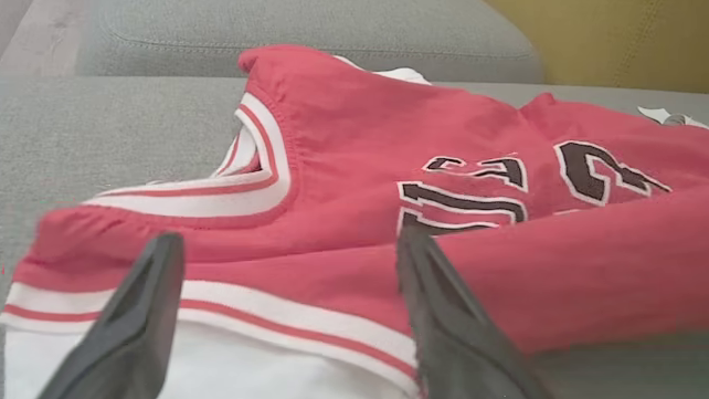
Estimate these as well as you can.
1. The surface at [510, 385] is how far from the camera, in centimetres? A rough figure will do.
around 7 centimetres
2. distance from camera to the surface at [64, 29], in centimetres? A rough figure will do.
around 131 centimetres
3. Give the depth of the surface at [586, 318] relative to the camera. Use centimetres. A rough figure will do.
around 20 centimetres
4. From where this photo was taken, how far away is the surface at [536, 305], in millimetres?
around 195 millimetres
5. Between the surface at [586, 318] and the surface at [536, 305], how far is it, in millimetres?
around 18 millimetres
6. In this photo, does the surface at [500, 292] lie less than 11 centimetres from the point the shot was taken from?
no
